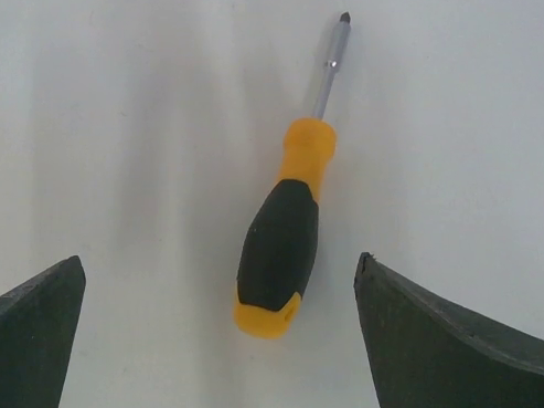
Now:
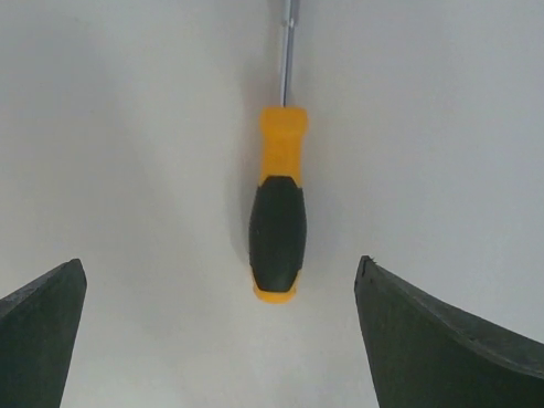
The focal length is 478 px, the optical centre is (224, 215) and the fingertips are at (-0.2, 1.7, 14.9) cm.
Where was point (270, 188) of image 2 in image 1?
[281, 193]
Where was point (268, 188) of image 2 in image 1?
[279, 193]
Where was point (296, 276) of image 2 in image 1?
[292, 298]
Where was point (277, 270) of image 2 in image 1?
[270, 285]
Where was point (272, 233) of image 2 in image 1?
[272, 243]
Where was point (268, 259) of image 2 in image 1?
[261, 273]
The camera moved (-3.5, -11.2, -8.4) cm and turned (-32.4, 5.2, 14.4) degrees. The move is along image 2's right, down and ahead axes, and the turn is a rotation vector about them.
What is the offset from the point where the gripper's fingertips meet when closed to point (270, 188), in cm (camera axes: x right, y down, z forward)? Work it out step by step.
Same point in image 1: (281, 193)
Lens distortion: small
Without the rotation = (281, 193) rotated by (32.4, -5.2, -14.4) degrees = (196, -128)
Shift in y = -128 - 188 = -316 px
Pixels from centre = -128 - 215 = -343 px
Depth = (focal length * move down - pixels from centre * move ahead) / shift = (478 * (-11.2) - (-343) * (-8.4)) / (-316) = (-5353.6 - 2881.2) / (-316) = -8234.8 / (-316) = 26.1 cm
Right of the camera = (x - centre x) * depth / focal length = (270 - 224) * 26.1 / 478 = 2.5 cm
Down from the camera = (y - centre y) * depth / focal length = (188 - 215) * 26.1 / 478 = -1.5 cm
Offset = (right, down, depth) - fingertips = (2.5, -1.5, 26.1) - (-0.2, 1.7, 14.9) = (2.7, -3.2, 11.2) cm
Is that point where the fingertips would close? no
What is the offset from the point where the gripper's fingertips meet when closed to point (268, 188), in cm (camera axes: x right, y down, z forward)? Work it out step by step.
Same point in image 1: (279, 193)
Lens distortion: small
Without the rotation = (279, 193) rotated by (32.4, -5.2, -14.4) degrees = (193, -127)
Shift in y = -127 - 188 = -315 px
Pixels from centre = -127 - 215 = -342 px
Depth = (focal length * move down - pixels from centre * move ahead) / shift = (478 * (-11.2) - (-342) * (-8.4)) / (-315) = (-5353.6 - 2872.8) / (-315) = -8226.4 / (-315) = 26.1 cm
Right of the camera = (x - centre x) * depth / focal length = (268 - 224) * 26.1 / 478 = 2.4 cm
Down from the camera = (y - centre y) * depth / focal length = (188 - 215) * 26.1 / 478 = -1.5 cm
Offset = (right, down, depth) - fingertips = (2.4, -1.5, 26.1) - (-0.2, 1.7, 14.9) = (2.6, -3.2, 11.2) cm
Is that point where the fingertips would close? no
